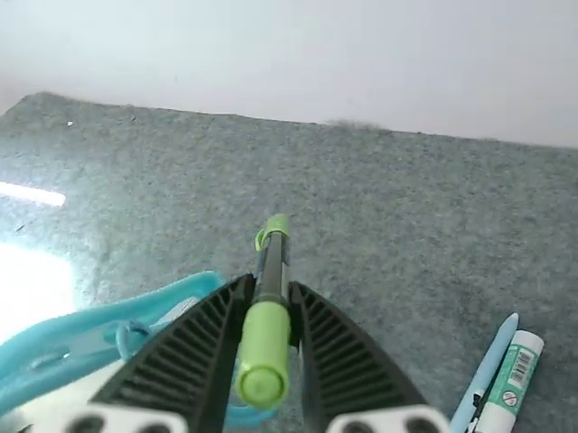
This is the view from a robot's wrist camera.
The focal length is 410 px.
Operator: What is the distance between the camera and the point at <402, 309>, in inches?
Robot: It's 13.5 in away.
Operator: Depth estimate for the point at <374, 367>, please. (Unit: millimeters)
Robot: It's about 92 mm away.
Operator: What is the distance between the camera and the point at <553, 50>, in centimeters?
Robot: The point at <553, 50> sits about 35.2 cm away.
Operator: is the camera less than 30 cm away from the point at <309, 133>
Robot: no
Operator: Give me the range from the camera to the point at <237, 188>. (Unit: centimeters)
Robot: About 45.8 cm from the camera.
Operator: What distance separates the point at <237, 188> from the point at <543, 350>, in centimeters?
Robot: I'd say 32.2 cm.
